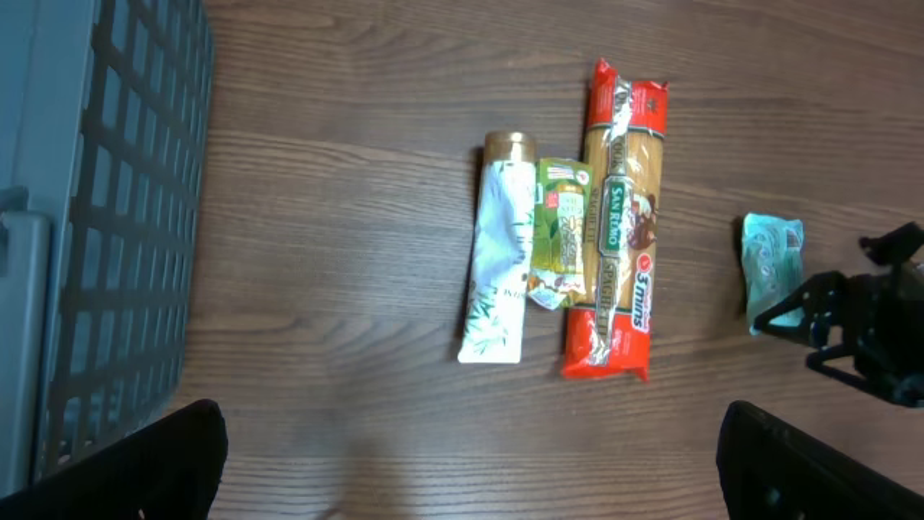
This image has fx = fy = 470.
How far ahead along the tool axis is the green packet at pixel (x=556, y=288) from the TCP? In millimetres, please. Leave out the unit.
303
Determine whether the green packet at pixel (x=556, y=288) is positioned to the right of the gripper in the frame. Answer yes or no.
Yes
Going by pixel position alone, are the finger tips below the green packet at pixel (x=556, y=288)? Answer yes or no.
Yes
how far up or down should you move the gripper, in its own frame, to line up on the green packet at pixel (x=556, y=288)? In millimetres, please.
down 138
